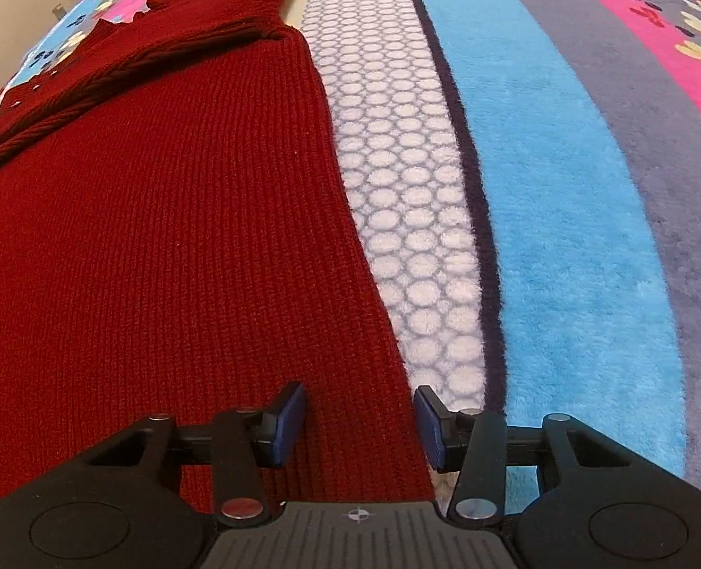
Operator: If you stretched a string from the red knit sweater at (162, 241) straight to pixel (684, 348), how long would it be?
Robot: 281 mm
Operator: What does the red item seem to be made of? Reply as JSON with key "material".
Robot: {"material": "ribbed knit fabric"}
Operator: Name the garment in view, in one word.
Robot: Sweater
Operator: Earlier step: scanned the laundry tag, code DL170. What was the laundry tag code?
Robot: It was DL170
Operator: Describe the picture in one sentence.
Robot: A black two-fingered gripper is over the edge of a red ribbed garment lying on a colorful patterned blanket.
